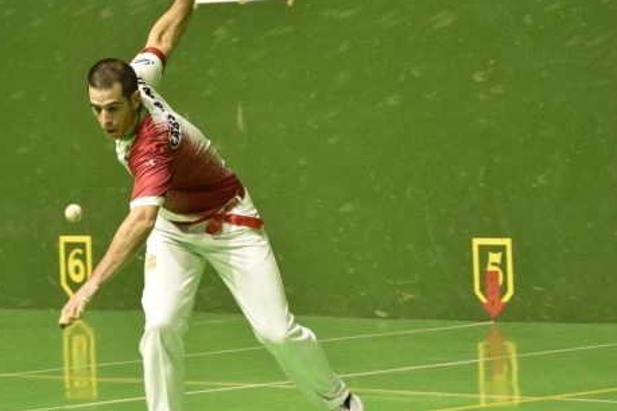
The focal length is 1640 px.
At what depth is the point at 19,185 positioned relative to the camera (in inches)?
560

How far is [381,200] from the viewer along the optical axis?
12827 millimetres

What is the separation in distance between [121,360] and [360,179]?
111 inches

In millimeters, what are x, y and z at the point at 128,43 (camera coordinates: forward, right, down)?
(13613, -1499, -1348)

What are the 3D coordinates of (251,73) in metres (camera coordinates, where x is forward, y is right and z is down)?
(13.23, -0.46, -1.07)

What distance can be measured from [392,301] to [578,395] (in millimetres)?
3924

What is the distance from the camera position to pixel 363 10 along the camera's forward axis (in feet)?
41.8

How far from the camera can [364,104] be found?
12819 millimetres

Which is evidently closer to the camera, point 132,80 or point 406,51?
point 132,80

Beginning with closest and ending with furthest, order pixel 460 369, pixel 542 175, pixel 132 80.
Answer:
1. pixel 132 80
2. pixel 460 369
3. pixel 542 175

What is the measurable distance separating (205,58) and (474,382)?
4.76 meters

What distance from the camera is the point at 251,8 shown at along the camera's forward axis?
43.1 feet

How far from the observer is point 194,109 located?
13449mm

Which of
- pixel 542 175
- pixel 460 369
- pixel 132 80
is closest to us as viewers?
pixel 132 80

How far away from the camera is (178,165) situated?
7013 mm

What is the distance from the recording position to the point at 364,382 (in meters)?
9.77

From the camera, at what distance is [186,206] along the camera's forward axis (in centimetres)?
713

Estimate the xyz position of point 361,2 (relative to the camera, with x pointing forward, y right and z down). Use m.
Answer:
(12.75, 0.41, -1.58)

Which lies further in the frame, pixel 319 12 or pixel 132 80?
pixel 319 12

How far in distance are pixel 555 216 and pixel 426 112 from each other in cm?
128

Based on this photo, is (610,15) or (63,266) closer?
(610,15)

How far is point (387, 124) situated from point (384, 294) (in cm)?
133

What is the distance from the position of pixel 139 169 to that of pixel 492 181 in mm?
6041
